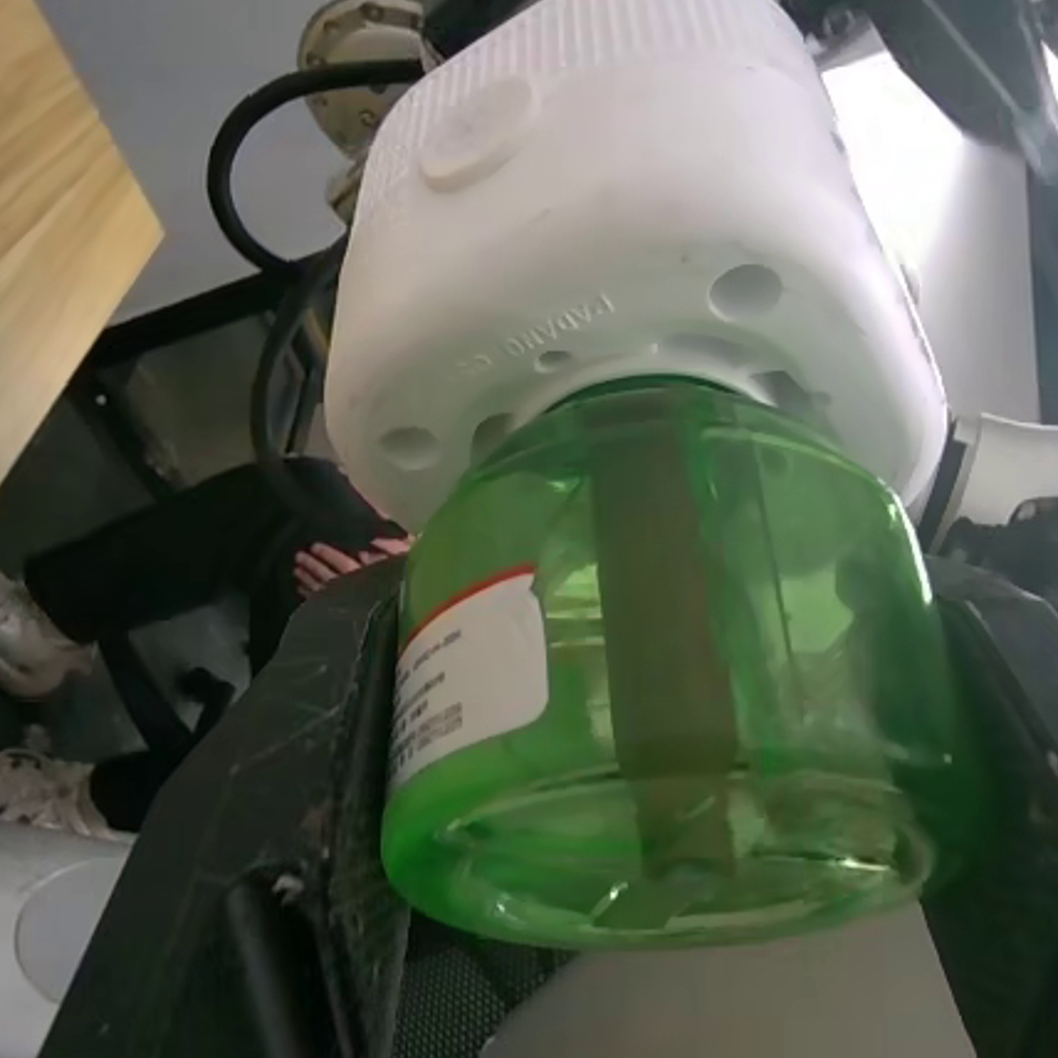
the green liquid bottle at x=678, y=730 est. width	1.5 inches
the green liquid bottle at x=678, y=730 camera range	2.2 inches
